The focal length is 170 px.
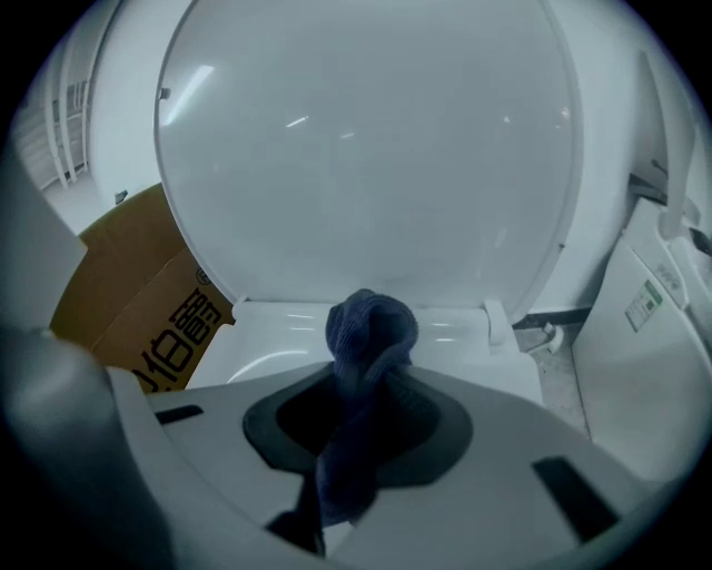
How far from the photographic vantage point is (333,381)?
87mm

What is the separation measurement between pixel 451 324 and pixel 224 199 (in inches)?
9.29

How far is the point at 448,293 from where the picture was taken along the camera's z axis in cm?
13.7

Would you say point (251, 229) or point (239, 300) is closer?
point (251, 229)

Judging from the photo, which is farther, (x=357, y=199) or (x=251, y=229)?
(x=251, y=229)

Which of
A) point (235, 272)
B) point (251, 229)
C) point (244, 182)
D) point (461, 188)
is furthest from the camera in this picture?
point (235, 272)

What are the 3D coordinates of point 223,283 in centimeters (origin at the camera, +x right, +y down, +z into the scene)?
(-19.5, 0.5, 20.4)

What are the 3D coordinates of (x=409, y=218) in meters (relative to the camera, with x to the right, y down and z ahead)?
(0.035, -0.043, 0.112)

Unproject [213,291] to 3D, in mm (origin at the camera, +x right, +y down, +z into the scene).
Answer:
(-285, 23, 269)

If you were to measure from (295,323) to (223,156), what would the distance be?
177 millimetres

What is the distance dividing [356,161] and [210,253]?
0.669 ft

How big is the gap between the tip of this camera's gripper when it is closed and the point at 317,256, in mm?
90

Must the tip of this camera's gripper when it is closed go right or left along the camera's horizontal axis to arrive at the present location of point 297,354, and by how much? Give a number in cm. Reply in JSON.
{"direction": "left", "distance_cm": 5.4}

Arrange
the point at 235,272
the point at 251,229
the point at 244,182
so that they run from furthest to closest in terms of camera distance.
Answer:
the point at 235,272
the point at 251,229
the point at 244,182

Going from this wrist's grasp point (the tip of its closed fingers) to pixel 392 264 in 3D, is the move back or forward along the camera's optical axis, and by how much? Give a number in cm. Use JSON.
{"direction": "forward", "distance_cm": 2.9}

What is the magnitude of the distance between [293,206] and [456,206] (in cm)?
12.2

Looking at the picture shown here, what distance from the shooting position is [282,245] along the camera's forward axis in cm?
14.9

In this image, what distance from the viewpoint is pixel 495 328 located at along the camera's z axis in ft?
0.36

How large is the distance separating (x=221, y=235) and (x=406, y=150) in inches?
7.69

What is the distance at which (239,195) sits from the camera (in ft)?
0.41

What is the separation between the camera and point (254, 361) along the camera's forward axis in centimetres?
15.7

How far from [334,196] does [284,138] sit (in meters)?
0.06

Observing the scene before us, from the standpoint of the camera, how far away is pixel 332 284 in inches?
6.43

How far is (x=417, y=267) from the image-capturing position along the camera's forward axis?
0.13 m

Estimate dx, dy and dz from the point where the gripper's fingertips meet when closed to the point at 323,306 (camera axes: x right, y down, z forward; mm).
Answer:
(-31, -24, 69)

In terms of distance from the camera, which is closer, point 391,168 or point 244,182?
point 391,168

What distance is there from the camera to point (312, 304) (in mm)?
180
